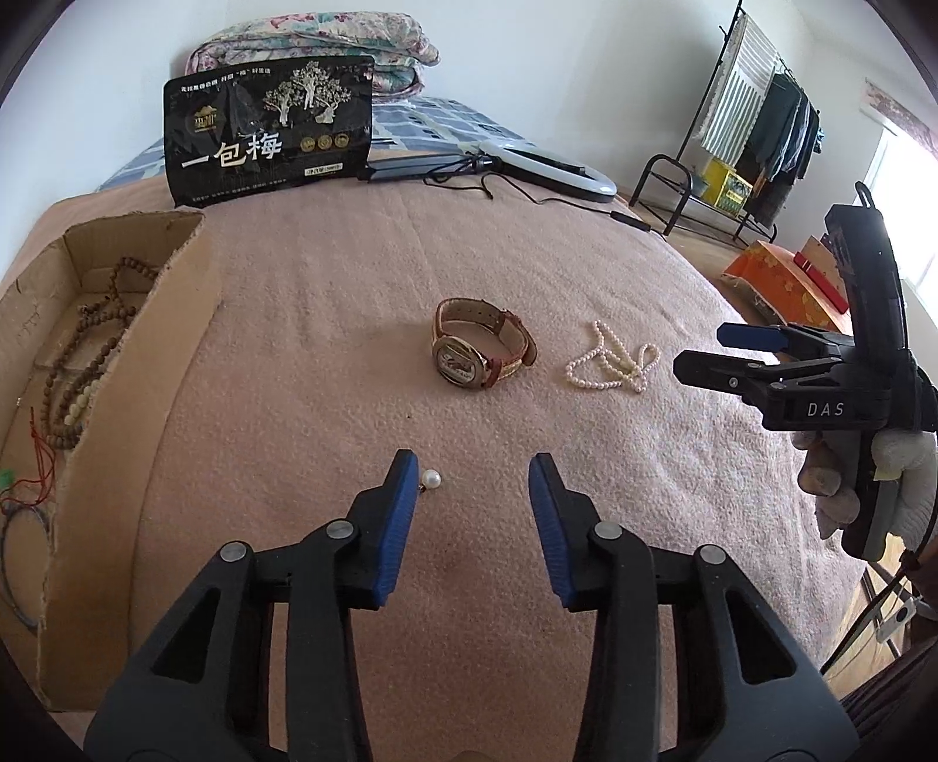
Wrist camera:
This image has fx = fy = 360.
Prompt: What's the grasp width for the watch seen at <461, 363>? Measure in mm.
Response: 60 millimetres wide.

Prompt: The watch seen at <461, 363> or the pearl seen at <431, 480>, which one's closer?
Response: The pearl, I think.

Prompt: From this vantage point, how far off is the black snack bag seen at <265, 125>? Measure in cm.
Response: Maybe 26 centimetres.

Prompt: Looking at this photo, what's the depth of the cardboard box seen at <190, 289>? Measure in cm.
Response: The camera is 14 centimetres from the cardboard box seen at <190, 289>.

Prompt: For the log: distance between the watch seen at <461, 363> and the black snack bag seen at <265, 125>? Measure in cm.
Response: 33 centimetres or so.

